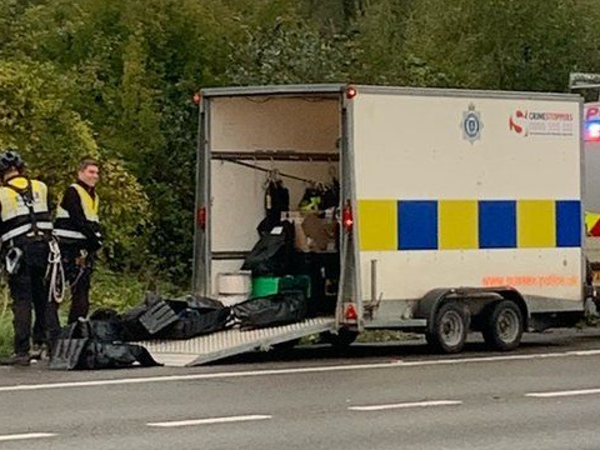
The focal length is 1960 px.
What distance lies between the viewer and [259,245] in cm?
1879

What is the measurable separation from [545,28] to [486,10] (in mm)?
936

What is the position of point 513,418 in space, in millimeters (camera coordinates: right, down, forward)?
(1438, 1303, 13187)

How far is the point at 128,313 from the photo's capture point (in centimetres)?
1748

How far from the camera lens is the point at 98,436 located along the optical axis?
12.0 meters

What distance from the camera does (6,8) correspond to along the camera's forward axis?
106 feet

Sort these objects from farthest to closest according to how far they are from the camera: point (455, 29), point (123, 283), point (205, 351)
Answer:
point (455, 29) > point (123, 283) > point (205, 351)

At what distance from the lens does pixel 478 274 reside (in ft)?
60.4

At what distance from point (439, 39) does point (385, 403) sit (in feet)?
54.9

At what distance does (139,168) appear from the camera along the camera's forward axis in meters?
28.6

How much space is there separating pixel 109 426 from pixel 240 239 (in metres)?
6.68

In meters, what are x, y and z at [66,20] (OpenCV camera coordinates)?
(-3.83, -3.36, 32.31)

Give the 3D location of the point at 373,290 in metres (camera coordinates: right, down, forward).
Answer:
(0.65, 0.59, 17.52)

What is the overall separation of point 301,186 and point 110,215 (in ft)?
24.7

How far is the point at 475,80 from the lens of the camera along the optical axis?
2919 cm

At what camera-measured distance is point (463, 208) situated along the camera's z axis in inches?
719

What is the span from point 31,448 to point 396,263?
22.2ft

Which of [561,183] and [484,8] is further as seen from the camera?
[484,8]

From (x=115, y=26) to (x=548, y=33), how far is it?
694cm

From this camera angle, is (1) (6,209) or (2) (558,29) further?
(2) (558,29)

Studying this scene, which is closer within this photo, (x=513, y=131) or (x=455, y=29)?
(x=513, y=131)

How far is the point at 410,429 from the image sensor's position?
12.5 meters

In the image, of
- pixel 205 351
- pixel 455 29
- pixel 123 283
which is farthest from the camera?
pixel 455 29
